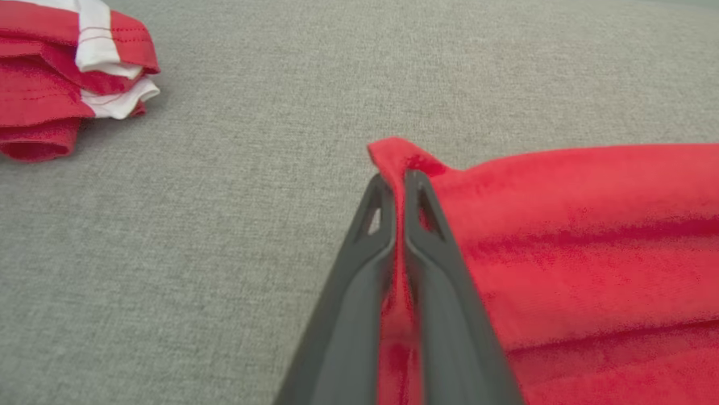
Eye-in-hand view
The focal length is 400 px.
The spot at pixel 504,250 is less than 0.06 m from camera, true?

No

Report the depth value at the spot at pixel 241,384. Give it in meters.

0.127 m

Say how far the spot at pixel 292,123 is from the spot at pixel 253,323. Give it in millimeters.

94 mm

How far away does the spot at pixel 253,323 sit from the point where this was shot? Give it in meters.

0.137 m

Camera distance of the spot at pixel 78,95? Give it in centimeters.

17.8 cm

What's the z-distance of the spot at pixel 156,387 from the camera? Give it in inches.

5.0 in

